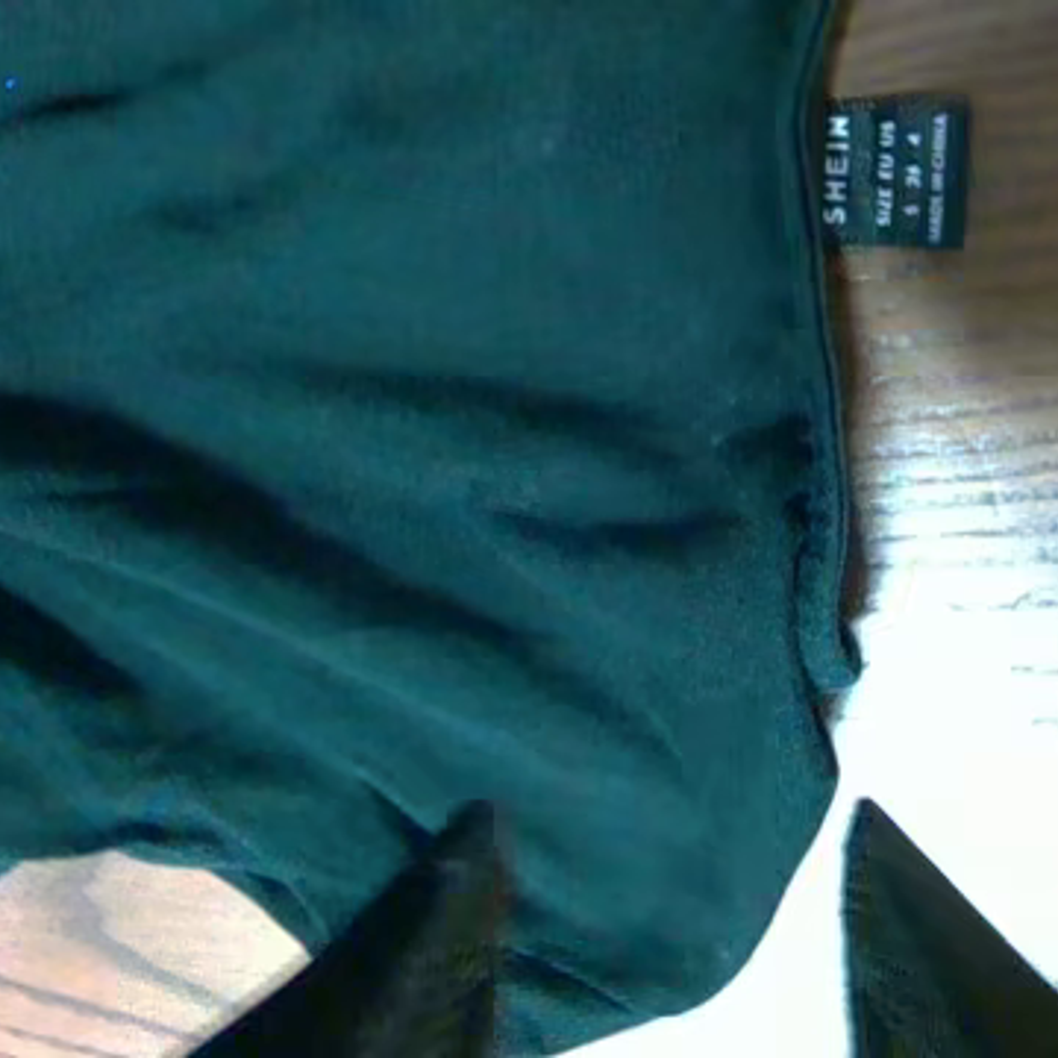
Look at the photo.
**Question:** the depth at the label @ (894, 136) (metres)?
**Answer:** About 0.138 m from the camera.

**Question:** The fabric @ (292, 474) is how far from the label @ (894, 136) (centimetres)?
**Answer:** Somewhere around 12.3 cm.

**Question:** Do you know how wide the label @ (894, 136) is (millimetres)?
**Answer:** I'd put it at 22 mm.

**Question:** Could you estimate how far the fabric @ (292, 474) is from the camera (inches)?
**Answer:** 7.2 in.

